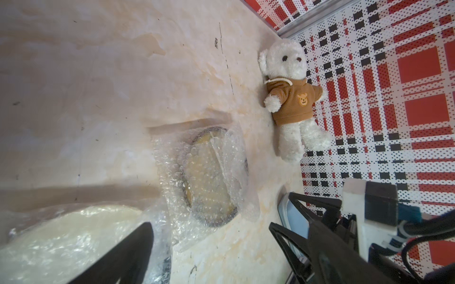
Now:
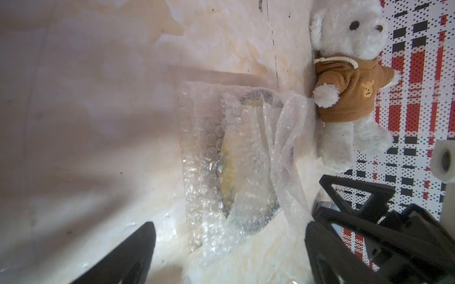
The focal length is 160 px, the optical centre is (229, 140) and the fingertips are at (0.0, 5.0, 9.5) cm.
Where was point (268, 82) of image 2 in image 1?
[225, 90]
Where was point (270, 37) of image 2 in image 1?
[224, 63]
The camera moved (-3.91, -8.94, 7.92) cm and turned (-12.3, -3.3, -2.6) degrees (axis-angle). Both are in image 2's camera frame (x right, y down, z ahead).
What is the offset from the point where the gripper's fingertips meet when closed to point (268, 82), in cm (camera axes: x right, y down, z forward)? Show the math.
Match in image 1: (225, 90)
Lens distortion: small
With the camera's turn undone = (225, 90) rotated by (12.3, 3.3, 2.6) degrees = (238, 49)
Disparity in y = 49 - 82 = -33 px
Pixels from centre = 49 - 140 = -91 px
Depth = (focal length · move down - pixels from centre · move ahead) / disparity = (160 · (-8.94) - (-91) · 7.92) / (-33) = (-1430.4 - (-720.72)) / (-33) = -709.68 / (-33) = 21.5 cm
Right of the camera ≈ 5.2 cm
Down from the camera ≈ -7.4 cm
From the fingertips = (right, down, depth) - fingertips = (5.2, -7.4, 21.5) - (0.0, 5.0, 9.5) = (5.2, -12.4, 12.0) cm
Between the fingers? no
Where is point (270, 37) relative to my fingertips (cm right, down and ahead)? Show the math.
Match in image 1: (224, 63)
Lens distortion: small
With the camera's turn undone = (224, 63) rotated by (12.3, 3.3, 2.6) degrees = (238, 15)
Disparity in x = 238 - 270 = -32 px
Pixels from centre = 238 - 229 = 9 px
Depth = (focal length · move right - pixels from centre · move ahead) / disparity = (160 · (-3.91) - 9 · 7.92) / (-32) = (-625.6 - 71.28) / (-32) = -696.88 / (-32) = 21.8 cm
Right of the camera ≈ 5.5 cm
Down from the camera ≈ -13.2 cm
From the fingertips = (right, down, depth) - fingertips = (5.5, -13.2, 21.8) - (0.0, 5.0, 9.5) = (5.5, -18.2, 12.3) cm
Between the fingers? no
